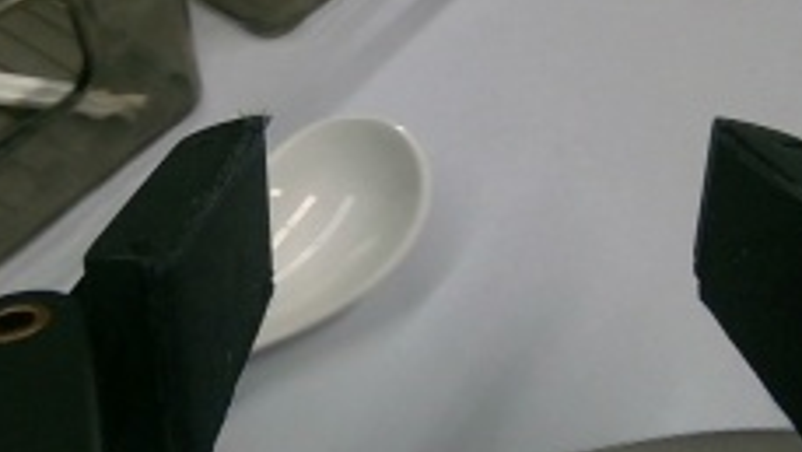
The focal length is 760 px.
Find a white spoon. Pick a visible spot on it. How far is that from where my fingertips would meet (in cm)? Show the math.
Where the fingertips would meet: at (485, 173), depth ~ 11.4 cm
White spoon: at (351, 173), depth ~ 18.9 cm
Ahead = object depth - fingertip depth = 18.9 - 11.4 = 7.5 cm
Right of the fingertips ~ -2.7 cm
Down from the fingertips ~ 0.5 cm
Straight-line distance = sqrt(ahead**2 + right**2 + down**2) = sqrt(7.5**2 + (-2.7)**2 + 0.5**2) = 8.0 cm
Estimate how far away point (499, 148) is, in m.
0.214
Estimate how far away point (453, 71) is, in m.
0.234
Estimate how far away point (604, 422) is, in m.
0.165
